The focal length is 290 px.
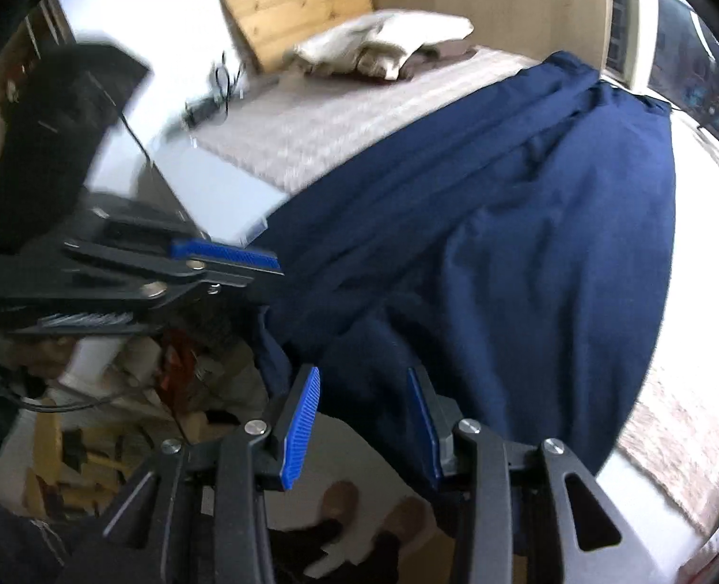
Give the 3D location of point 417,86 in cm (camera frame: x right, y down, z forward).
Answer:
(7.4, -26.7, 30.6)

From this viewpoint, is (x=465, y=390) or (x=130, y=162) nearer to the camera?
(x=465, y=390)

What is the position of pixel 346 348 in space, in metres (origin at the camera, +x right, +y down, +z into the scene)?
(-0.007, 0.029, 0.147)

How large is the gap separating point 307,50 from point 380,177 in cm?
32.0

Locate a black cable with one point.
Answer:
[225, 98]

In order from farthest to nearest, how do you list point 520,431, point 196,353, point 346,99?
point 196,353 > point 346,99 > point 520,431

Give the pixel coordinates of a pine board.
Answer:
[304, 15]

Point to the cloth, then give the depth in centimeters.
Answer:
(502,245), 15.7 centimeters

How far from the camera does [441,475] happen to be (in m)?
0.06

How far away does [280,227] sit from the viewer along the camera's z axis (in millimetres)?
207

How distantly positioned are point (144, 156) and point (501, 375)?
67.9 centimetres

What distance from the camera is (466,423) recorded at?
0.248 ft

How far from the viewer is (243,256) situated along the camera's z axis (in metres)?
0.16

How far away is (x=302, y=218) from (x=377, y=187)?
59mm

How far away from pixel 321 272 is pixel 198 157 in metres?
0.31

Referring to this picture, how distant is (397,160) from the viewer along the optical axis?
0.717 feet

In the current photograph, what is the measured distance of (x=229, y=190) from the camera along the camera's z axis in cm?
25.9

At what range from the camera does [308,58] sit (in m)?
0.33

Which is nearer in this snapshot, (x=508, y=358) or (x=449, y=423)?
(x=449, y=423)

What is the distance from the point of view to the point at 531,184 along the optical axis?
0.580 feet
